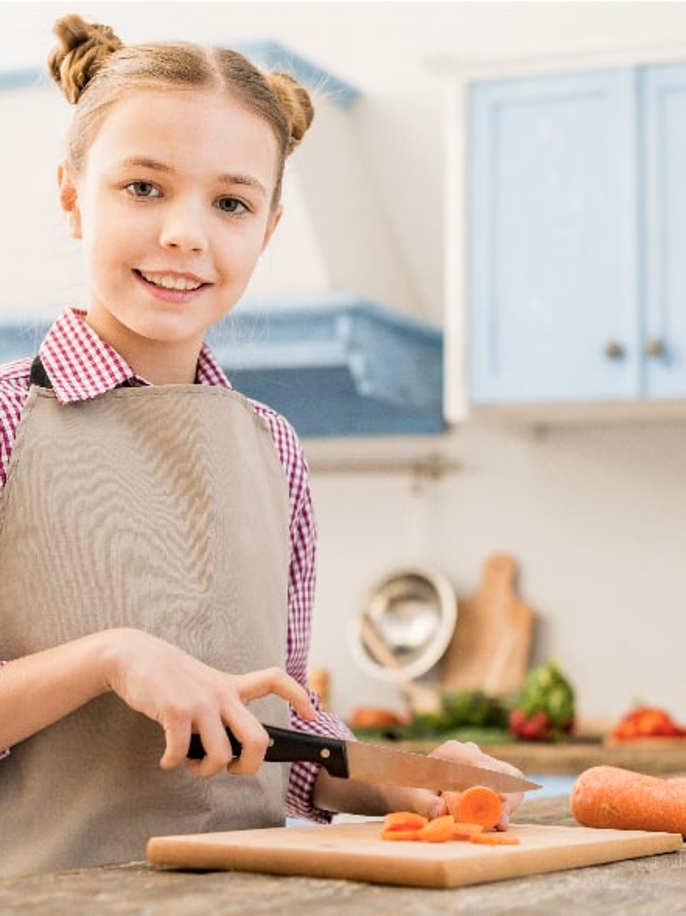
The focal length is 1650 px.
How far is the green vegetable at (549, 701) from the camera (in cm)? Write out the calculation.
Edges: (518, 692), (575, 720)
Physical size ≈ 12.7 cm
Size in pixels = √((575 − 518)² + (720 − 692)²) = 64 px
Depth = focal length × physical size / size in pixels = 1650 × 12.7 / 64 = 327.4 cm
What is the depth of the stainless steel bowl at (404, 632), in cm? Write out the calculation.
Edges: (404, 568), (404, 681)
Physical size ≈ 25.8 cm
Size in pixels = 681 − 568 = 113 px
Depth = focal length × physical size / size in pixels = 1650 × 25.8 / 113 = 376.7 cm
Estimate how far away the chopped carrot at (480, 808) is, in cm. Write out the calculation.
Edges: (451, 808), (504, 808)
Physical size ≈ 3.7 cm
Size in pixels = 504 − 451 = 53 px
Depth = focal length × physical size / size in pixels = 1650 × 3.7 / 53 = 115.2 cm
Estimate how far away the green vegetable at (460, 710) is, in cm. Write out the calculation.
Edges: (413, 715), (509, 709)
Physical size ≈ 19.4 cm
Size in pixels = √((509 − 413)² + (715 − 709)²) = 96 px
Depth = focal length × physical size / size in pixels = 1650 × 19.4 / 96 = 333.4 cm
